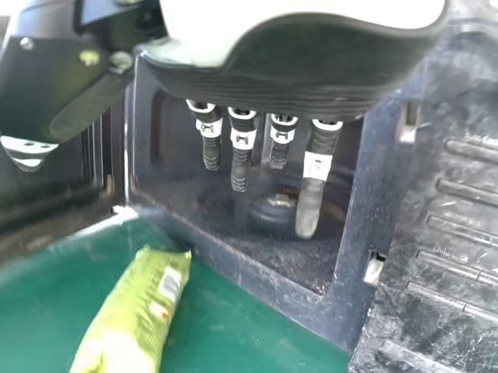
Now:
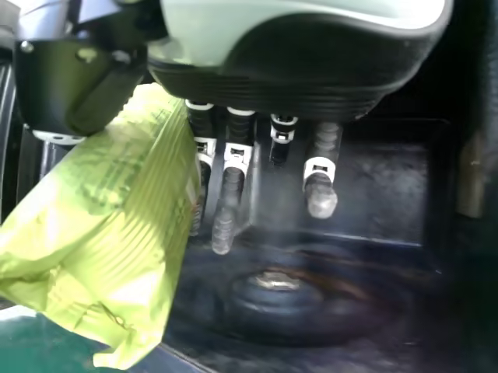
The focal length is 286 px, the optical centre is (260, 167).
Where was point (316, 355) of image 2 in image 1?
[282, 246]
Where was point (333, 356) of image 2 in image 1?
[291, 248]
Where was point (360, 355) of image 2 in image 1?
[306, 250]
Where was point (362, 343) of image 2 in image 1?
[312, 245]
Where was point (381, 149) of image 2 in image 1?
hidden
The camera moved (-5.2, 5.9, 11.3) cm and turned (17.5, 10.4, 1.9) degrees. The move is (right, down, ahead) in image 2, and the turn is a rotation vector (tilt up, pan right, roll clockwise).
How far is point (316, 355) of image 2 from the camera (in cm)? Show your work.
Match in image 1: (282, 246)
Lens distortion: too large to triangulate
Depth ≈ 13.1 cm
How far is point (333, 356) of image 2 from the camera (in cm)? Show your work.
Match in image 1: (291, 248)
Lens distortion: too large to triangulate
Depth ≈ 12.9 cm
